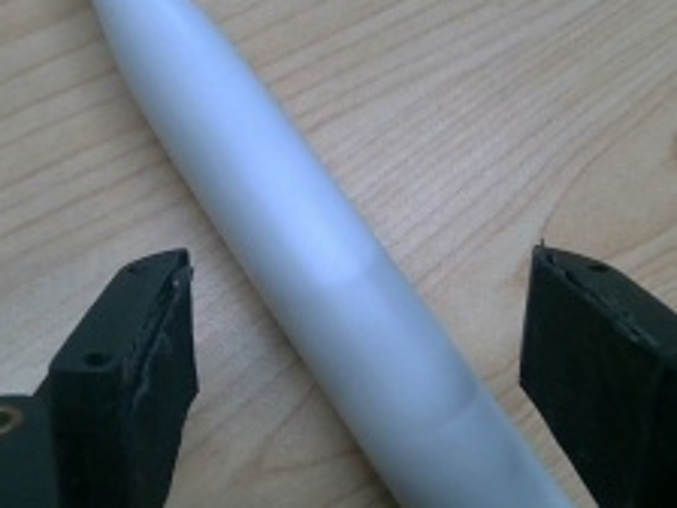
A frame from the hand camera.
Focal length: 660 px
> Which is further into the scene, pixel <593, 406> or pixel <83, 192>?
pixel <83, 192>
> What's the z-distance of pixel <164, 424> from the camera (m)?
~0.083 m
> Is pixel <131, 325> nearer the camera than pixel <303, 409>, or is it the reverse?
pixel <131, 325>
> From where the camera stands, is pixel <388, 10> or pixel <651, 400> closer?
pixel <651, 400>
> How long would a straight line from pixel <164, 424> to pixel <131, 325> be (m)?
~0.015 m
> how far is it pixel <303, 409> to pixel <388, 10>
[m]
~0.103 m
